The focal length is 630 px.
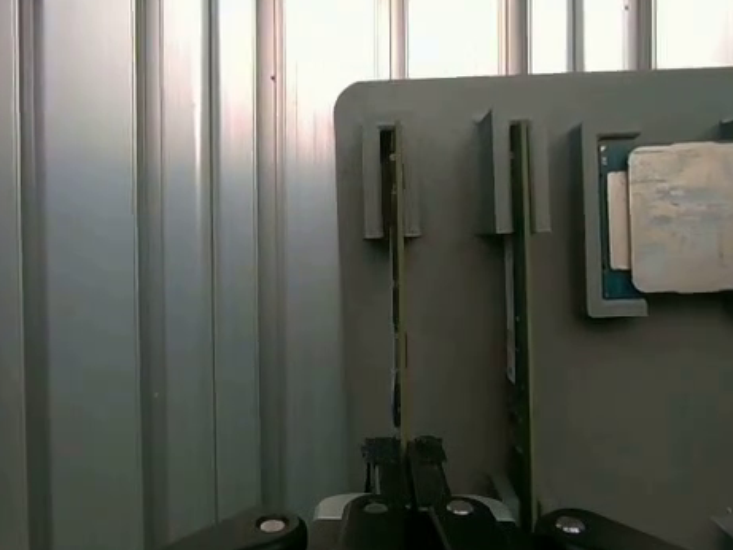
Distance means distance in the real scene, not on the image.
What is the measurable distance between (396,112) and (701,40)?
0.101 m

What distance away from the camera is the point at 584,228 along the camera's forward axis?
0.186m

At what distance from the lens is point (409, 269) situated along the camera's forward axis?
7.78 inches

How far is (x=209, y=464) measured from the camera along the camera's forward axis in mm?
209

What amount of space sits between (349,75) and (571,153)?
0.245 feet

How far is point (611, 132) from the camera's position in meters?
0.182

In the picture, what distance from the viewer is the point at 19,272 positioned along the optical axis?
20.6cm

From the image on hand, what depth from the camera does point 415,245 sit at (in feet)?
0.647

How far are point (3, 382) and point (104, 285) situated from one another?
0.047 meters

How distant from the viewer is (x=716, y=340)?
19.6cm

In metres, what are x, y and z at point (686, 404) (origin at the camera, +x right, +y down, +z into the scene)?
(0.100, 0.041, 0.198)

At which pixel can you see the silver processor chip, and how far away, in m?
(692,216), 0.180 m

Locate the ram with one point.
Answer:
(401, 321)

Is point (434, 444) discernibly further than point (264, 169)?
No

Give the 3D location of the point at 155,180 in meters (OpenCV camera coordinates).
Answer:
(-0.070, -0.031, 0.205)

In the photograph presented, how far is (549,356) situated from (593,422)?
25mm

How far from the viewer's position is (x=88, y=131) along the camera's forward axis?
0.204m

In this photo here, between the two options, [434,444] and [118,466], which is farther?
[118,466]
